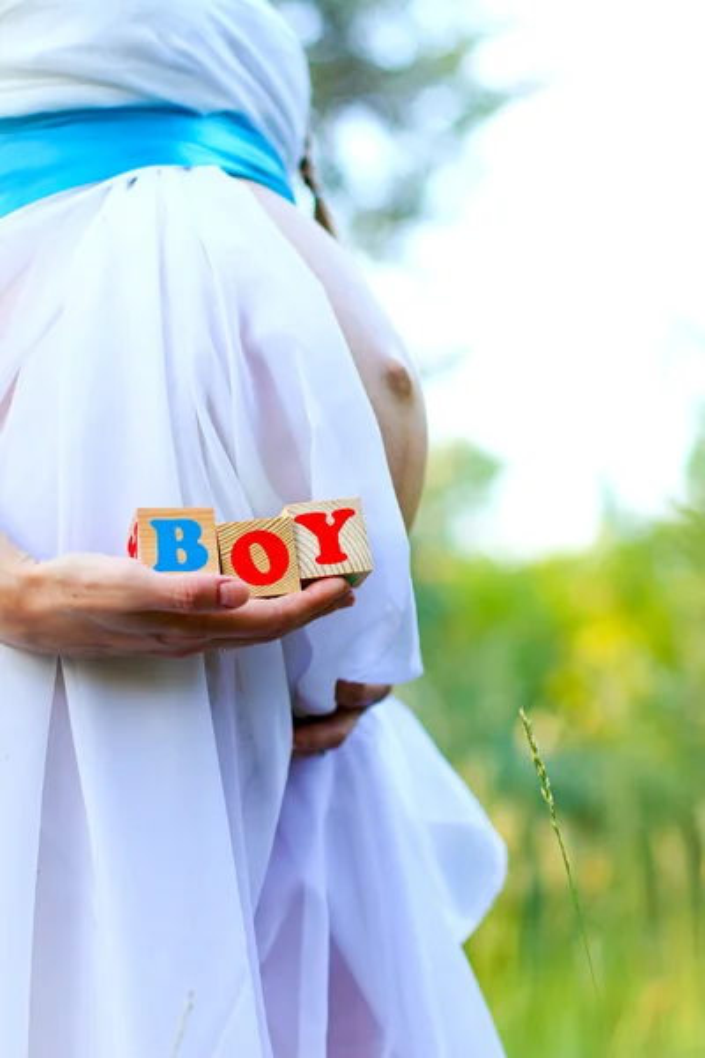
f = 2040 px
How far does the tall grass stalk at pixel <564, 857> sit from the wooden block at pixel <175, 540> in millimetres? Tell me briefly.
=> About 285 mm.
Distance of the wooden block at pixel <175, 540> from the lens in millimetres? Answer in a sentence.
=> It's 1095 mm away.
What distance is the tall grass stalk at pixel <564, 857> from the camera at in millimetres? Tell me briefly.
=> Close to 1148 mm.
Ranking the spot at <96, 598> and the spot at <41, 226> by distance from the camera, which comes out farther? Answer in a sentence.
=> The spot at <41, 226> is further away.
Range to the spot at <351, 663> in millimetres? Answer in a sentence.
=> I'd say 1241 mm.
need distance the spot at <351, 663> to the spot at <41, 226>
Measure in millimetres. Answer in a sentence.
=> That's roughly 329 mm.
